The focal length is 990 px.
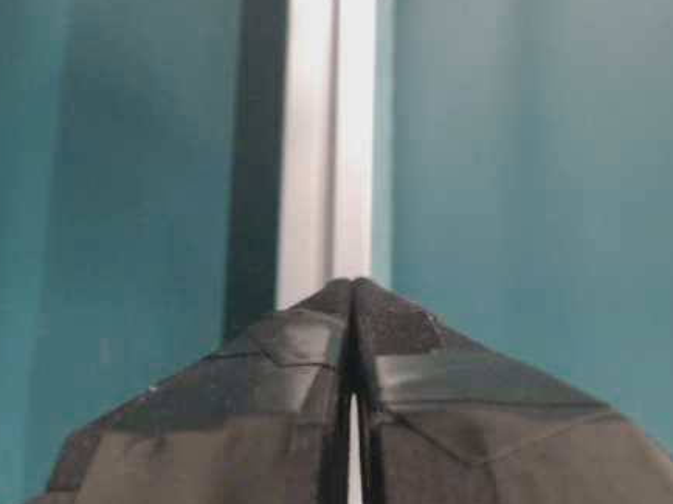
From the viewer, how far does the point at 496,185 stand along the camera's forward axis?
1.252 ft

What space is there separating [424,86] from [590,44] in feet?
0.231

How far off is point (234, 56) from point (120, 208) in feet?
0.249

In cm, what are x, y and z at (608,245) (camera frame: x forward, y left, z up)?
(37.6, -10.4, 0.2)

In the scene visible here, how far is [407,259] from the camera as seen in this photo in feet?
1.227

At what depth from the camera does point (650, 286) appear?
0.373 m

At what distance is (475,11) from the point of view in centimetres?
40.1

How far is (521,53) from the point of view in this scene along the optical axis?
0.396 metres

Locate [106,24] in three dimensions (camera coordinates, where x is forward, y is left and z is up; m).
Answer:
(0.395, 0.092, 0.091)

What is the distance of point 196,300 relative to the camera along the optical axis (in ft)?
1.208

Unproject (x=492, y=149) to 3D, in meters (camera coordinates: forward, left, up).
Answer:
(0.385, -0.061, 0.040)

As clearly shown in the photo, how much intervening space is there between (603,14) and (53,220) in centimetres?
23.4

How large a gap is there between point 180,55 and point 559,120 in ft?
0.499

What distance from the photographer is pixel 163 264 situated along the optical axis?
1.219ft

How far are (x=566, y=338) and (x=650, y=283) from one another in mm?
40

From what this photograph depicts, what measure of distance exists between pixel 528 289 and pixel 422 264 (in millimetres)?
41

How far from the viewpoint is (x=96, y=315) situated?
366mm

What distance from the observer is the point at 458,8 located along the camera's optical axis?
0.401 metres
